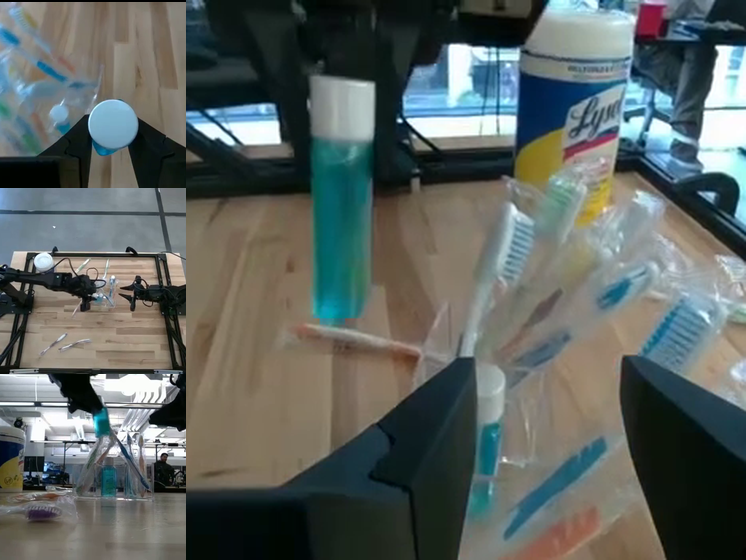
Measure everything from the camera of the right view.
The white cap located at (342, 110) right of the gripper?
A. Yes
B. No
B.

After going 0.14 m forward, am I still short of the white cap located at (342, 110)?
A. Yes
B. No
B.

